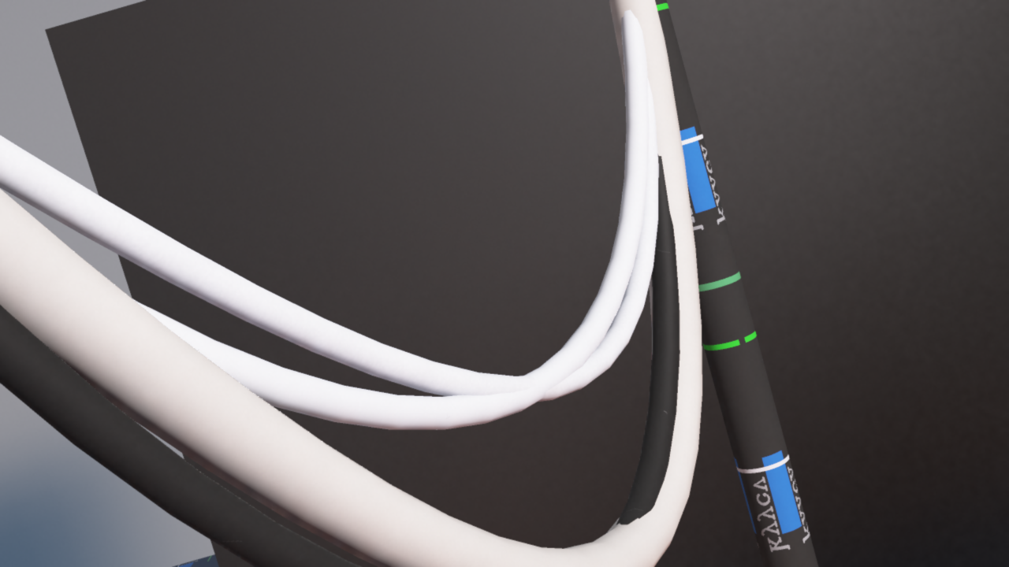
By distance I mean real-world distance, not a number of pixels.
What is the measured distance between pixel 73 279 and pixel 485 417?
111mm

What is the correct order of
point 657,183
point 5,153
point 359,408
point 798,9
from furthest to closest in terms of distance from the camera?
point 798,9 > point 657,183 > point 359,408 > point 5,153

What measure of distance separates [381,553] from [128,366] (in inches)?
2.55

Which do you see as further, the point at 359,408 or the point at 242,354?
the point at 359,408

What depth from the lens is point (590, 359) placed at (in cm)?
32.3

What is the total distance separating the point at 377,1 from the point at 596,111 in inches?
5.66

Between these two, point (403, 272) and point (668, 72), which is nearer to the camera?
point (668, 72)

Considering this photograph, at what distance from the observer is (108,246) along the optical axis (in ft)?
0.64

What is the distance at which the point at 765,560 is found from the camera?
420 millimetres

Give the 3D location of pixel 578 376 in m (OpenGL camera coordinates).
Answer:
(0.017, -0.021, -0.313)

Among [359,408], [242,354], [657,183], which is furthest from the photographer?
[657,183]

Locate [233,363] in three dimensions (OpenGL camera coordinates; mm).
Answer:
(-40, -12, -209)

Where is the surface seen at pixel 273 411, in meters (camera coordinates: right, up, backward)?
(-0.035, -0.019, -0.211)

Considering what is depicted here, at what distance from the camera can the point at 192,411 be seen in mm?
197

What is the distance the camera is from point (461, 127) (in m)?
0.83

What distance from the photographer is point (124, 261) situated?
838mm

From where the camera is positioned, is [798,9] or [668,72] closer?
[668,72]

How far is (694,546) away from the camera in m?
0.87

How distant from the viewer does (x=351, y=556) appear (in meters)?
0.86

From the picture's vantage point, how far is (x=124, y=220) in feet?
0.64

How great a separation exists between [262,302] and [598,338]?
123 millimetres

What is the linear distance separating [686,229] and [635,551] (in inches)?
4.10
